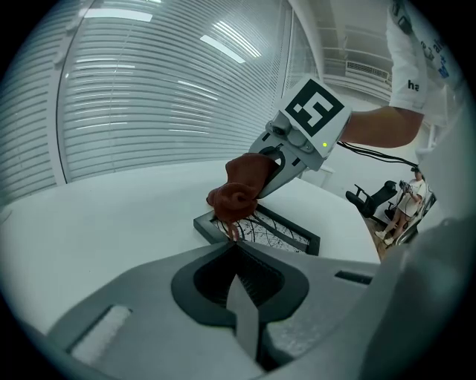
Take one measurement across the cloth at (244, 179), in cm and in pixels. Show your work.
Real span ≈ 12.1 cm
Edge pixels: (221, 220), (260, 154)
Apparent span = √((260 - 221)² + (220 - 154)²) = 77 px
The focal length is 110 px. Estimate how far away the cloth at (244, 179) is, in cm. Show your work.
Distance from the camera = focal length · real span / apparent span = 110 · 12.1 / 77 = 17.3 cm
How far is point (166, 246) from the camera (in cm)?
10.7
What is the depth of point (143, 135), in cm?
25.8
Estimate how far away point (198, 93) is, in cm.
31.6
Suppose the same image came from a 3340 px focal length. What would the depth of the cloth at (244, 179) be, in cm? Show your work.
Distance from the camera = focal length · real span / apparent span = 3340 · 12.1 / 77 = 524.9 cm
